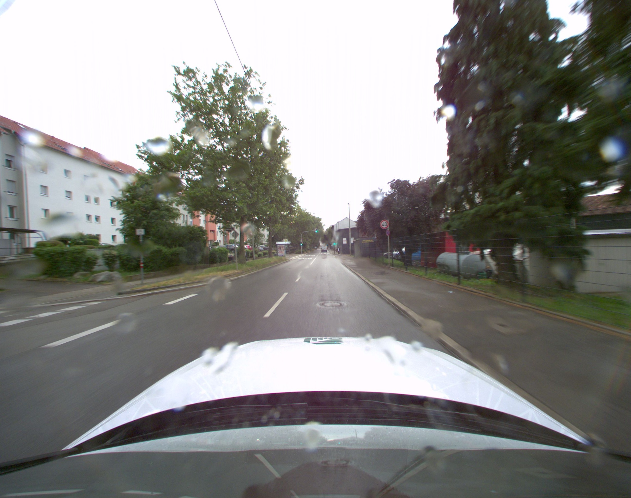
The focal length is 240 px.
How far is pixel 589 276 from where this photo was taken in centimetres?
786

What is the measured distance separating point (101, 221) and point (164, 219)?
23210 mm

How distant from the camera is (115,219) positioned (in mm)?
36960

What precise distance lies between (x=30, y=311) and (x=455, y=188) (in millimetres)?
14427

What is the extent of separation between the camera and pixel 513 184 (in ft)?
22.6

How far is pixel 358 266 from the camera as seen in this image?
17556mm

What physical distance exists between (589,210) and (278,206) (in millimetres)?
35260

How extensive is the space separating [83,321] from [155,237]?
1618cm

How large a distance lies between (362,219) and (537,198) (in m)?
14.8

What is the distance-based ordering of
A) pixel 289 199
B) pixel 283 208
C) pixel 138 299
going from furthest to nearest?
pixel 289 199 → pixel 283 208 → pixel 138 299

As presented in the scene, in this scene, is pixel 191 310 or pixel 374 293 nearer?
pixel 191 310

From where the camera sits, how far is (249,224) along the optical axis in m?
23.5

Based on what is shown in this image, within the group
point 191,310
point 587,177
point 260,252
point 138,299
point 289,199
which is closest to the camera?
point 587,177

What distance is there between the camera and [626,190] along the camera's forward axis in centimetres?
424

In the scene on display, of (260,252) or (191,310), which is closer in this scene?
(191,310)

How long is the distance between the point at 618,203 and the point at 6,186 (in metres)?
43.9

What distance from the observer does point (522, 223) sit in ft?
17.5

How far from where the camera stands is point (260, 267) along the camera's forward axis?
1799cm

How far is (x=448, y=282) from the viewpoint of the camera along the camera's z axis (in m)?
8.19

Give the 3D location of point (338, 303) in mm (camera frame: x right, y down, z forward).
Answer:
(513, 1536, 6563)

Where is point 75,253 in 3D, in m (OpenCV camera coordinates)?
(-13.62, 0.29, 13.15)

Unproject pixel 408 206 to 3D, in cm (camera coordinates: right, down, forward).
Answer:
(586, -272, 1563)

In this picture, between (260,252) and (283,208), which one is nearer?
(283,208)
